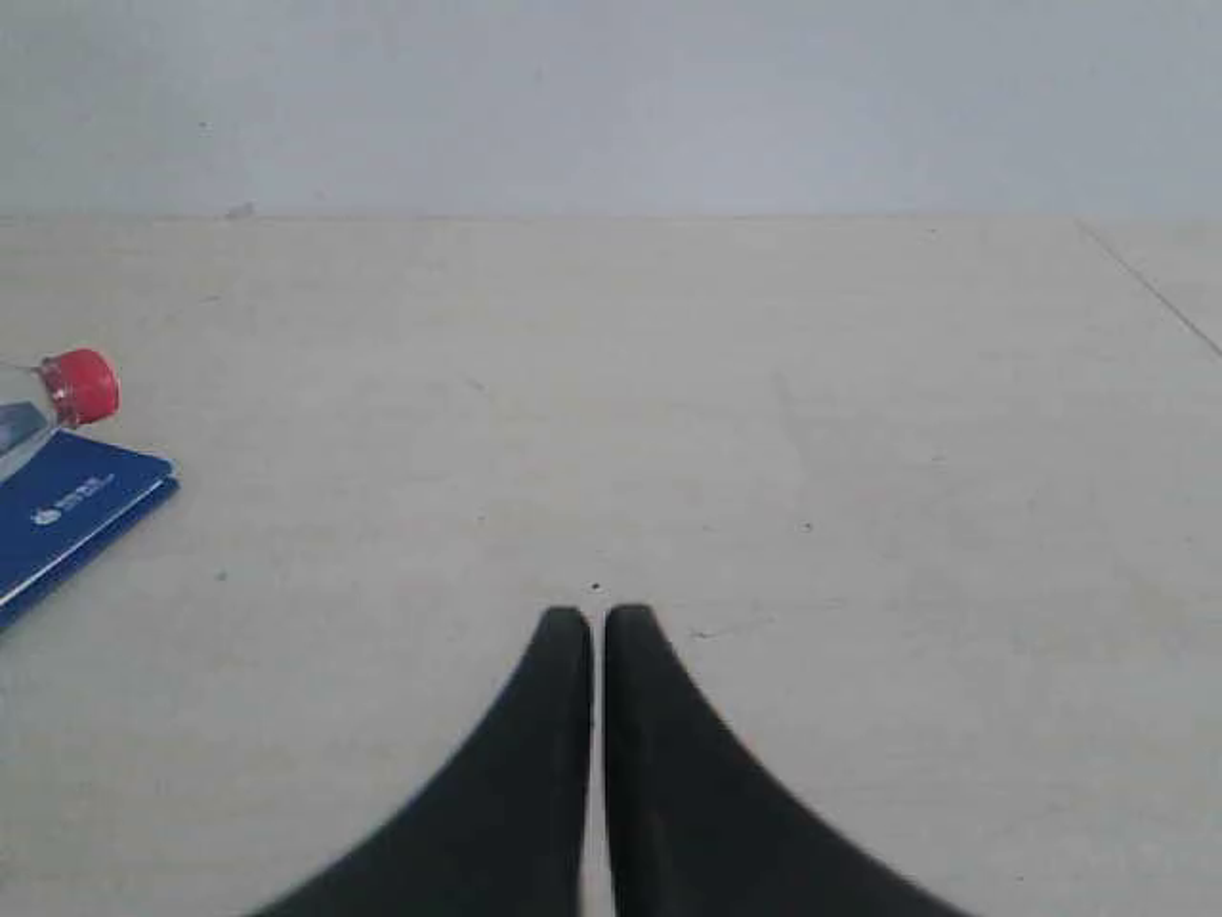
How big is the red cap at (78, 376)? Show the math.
Physical span: about 3.2 cm
Opposite edges: (67, 353), (100, 419)
Span in pixels = sqrt((100 - 67)^2 + (419 - 353)^2) = 74 px
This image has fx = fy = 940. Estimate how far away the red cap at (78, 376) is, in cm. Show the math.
Depth = focal length * physical span / span in pixels = 940 * 3.2 / 74 = 40.6 cm
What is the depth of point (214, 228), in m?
0.65
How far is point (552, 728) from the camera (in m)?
0.09
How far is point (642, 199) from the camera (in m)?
0.67
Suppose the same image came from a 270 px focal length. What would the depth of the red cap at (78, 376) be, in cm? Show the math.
Depth = focal length * physical span / span in pixels = 270 * 3.2 / 74 = 11.7 cm
